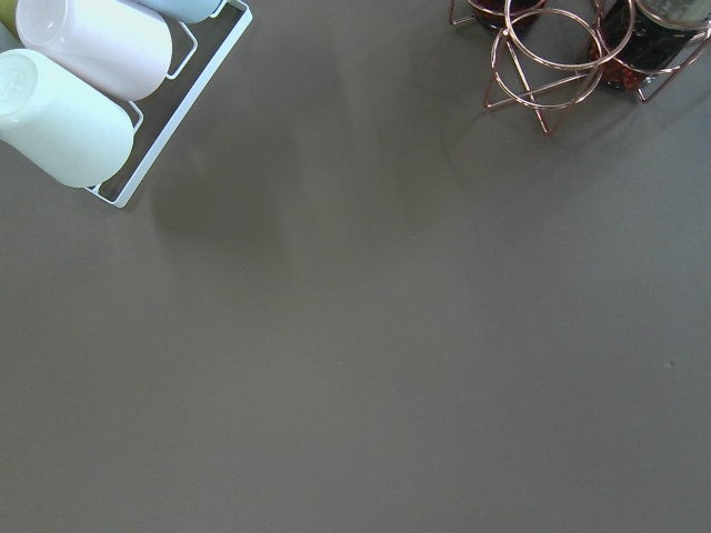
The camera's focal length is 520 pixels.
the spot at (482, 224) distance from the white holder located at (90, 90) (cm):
32
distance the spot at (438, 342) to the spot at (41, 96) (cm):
34
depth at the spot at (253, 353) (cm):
45
